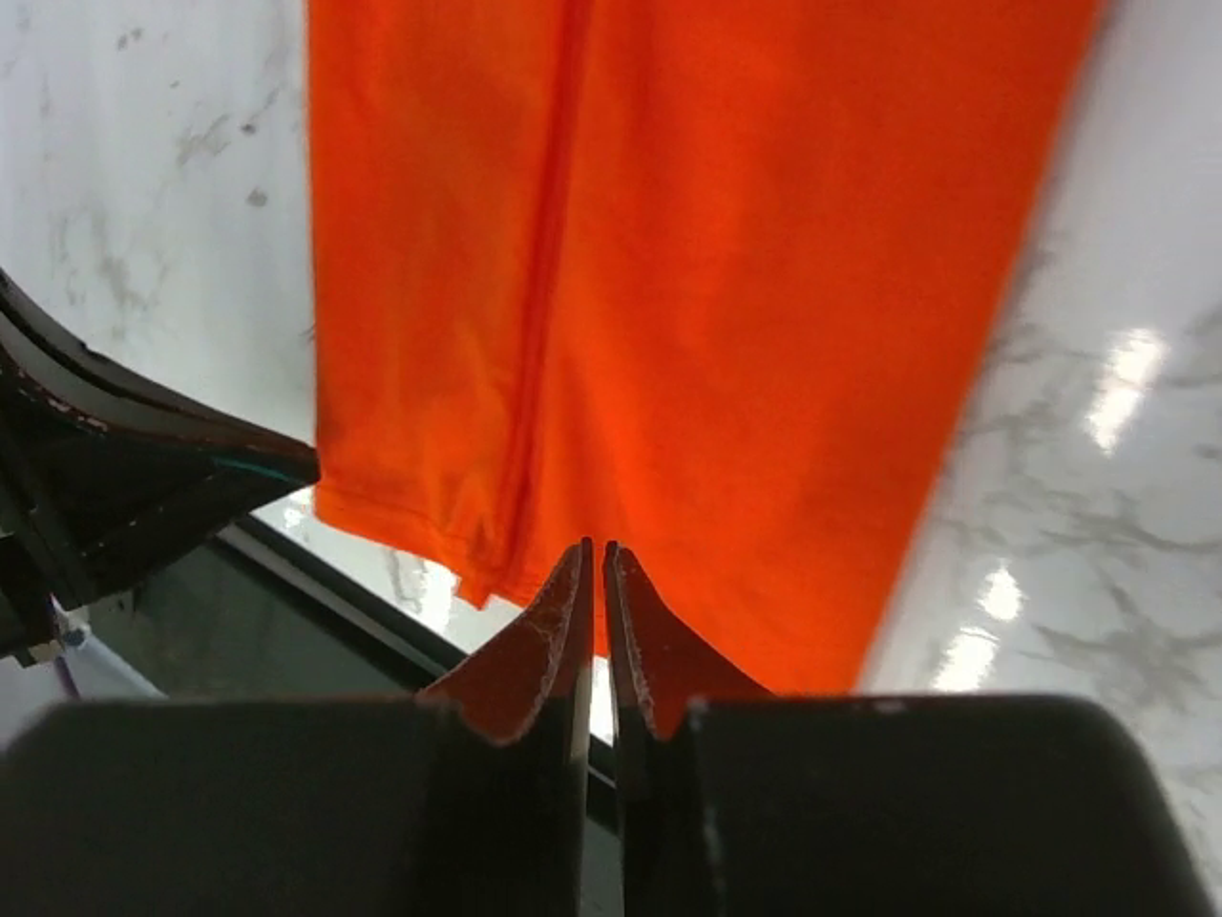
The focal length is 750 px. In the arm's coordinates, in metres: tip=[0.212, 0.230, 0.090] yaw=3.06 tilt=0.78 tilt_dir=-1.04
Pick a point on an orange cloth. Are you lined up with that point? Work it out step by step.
Orange cloth: pixel (663, 262)
Where the gripper would land if lowered vertically: (726, 477)
Offset right in the image ≈ -0.018 m
Offset up in the image ≈ 0.059 m
Image right, in the arm's axes = (cos(yaw), sin(yaw)) = (cos(3.06), sin(3.06)) = (-0.997, 0.082)
Image up, in the arm's axes = (-sin(yaw), cos(yaw)) = (-0.082, -0.997)
Move = offset right · image right + offset up · image up = -0.018 · (-0.997, 0.082) + 0.059 · (-0.082, -0.997) = (0.013, -0.060) m
Target = tip + move = (0.212, 0.230) + (0.013, -0.060) = (0.225, 0.170) m
Length of the move = √(0.013² + (-0.060)²) = 0.061 m
Lined up (within 0.02 m)? 0.061 ≥ 0.02, so no
